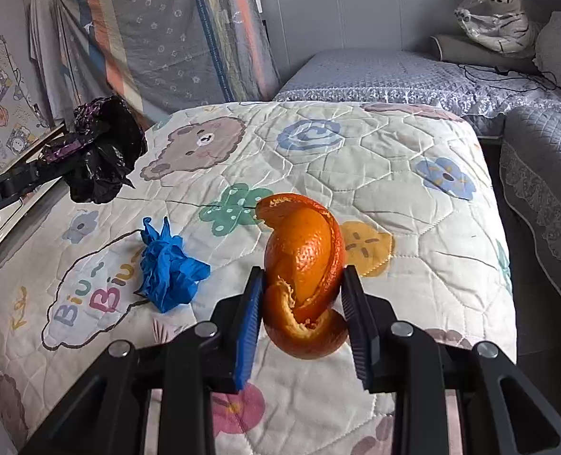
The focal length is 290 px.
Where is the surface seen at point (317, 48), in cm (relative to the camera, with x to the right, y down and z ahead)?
(23.2, -119.6, 168.0)

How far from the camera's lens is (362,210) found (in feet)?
0.951

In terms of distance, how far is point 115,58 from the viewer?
1496 millimetres

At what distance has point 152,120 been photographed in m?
1.764

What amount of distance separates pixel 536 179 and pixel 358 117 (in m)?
0.638

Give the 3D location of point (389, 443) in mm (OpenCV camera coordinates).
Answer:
(62, 134, 132)

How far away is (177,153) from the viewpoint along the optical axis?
507mm

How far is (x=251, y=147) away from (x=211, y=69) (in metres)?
1.290

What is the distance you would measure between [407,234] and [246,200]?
0.634 feet

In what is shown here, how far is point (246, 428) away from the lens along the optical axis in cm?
15.8

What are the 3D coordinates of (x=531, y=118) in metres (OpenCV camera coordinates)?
(0.826, -0.340, 0.647)

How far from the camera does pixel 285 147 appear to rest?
43.6 centimetres

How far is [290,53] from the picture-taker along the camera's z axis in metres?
1.750

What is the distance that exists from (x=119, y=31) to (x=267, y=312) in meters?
2.074

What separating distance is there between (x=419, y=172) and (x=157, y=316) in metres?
0.323

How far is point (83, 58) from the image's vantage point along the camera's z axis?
1.526 metres

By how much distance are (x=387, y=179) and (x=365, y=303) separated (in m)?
0.258

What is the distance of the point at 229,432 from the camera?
0.513 ft

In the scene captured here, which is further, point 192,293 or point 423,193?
point 423,193

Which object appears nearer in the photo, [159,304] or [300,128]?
[159,304]

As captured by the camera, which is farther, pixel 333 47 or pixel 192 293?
pixel 333 47

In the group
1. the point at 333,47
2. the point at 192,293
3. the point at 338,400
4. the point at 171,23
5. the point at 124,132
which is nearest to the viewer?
the point at 338,400

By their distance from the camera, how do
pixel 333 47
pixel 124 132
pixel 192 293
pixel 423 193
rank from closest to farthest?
pixel 124 132 → pixel 192 293 → pixel 423 193 → pixel 333 47
